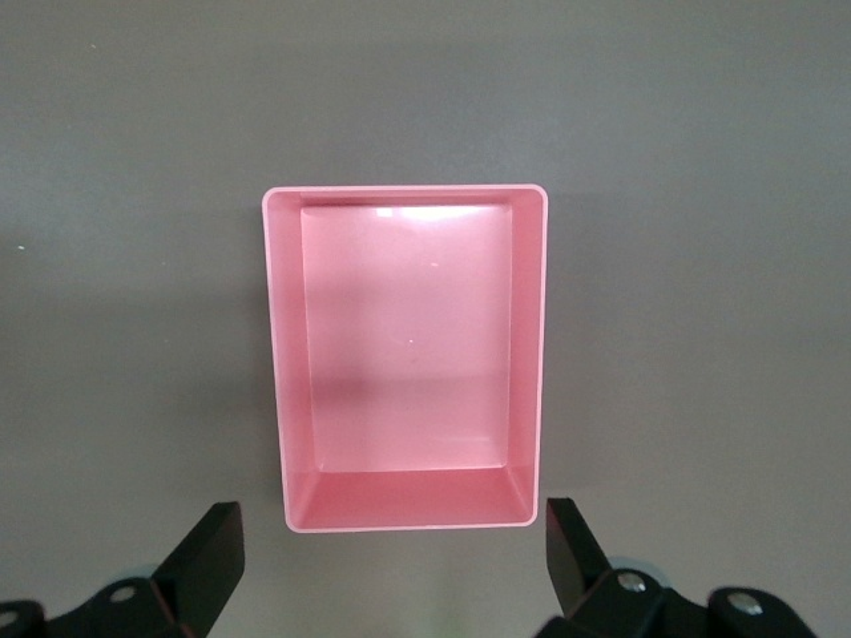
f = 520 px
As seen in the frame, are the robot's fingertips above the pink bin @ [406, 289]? No.
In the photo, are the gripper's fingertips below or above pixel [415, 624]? Above.
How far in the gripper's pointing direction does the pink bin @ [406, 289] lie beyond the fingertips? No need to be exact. 0.39 meters.
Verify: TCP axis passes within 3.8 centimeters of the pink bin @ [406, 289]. No.
